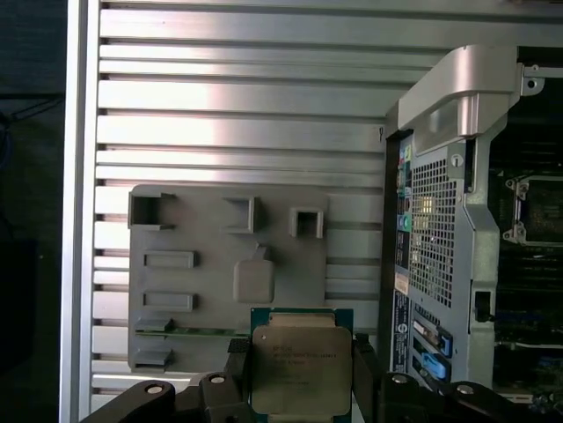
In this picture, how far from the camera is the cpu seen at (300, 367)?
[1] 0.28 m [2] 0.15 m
[2]
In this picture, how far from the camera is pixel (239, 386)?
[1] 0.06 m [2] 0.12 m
[2]
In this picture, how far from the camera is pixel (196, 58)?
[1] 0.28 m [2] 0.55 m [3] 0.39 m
[3]
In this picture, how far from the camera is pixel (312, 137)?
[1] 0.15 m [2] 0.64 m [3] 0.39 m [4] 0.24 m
[3]
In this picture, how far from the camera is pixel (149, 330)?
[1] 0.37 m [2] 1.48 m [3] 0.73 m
[1]
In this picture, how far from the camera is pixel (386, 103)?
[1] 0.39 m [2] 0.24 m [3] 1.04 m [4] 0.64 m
[1]
